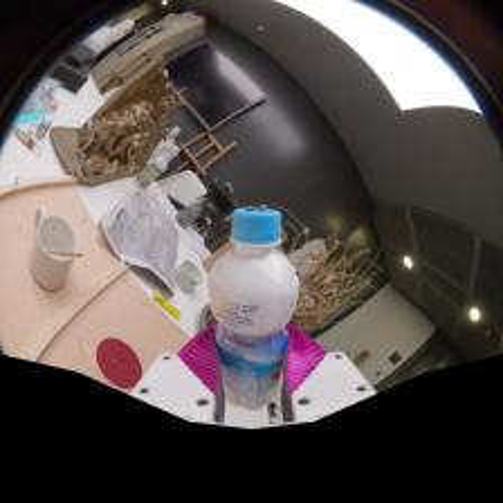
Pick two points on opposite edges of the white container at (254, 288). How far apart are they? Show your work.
Physical span ≈ 4.5 cm
Edges: (212, 309), (293, 309)
Span in pixels = 293 - 212 = 81 px
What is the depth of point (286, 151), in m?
2.26
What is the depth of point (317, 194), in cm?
248.1
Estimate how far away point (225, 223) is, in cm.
206.4
